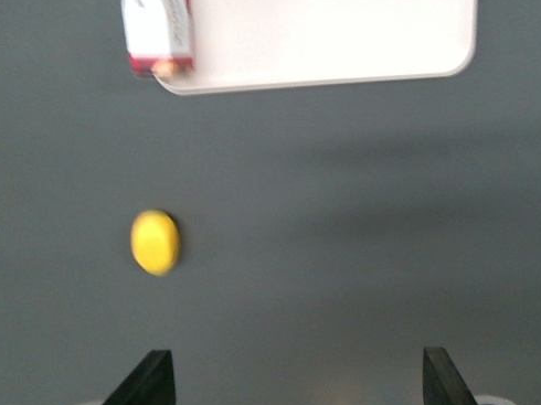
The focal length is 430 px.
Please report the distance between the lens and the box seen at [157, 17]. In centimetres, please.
~44.5 cm
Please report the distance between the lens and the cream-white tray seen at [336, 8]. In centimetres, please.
~49.0 cm
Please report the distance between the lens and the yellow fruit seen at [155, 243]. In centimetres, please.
~54.5 cm
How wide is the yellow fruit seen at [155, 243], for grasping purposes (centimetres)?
~6.2 cm
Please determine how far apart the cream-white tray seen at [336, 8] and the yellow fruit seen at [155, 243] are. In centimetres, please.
~36.2 cm
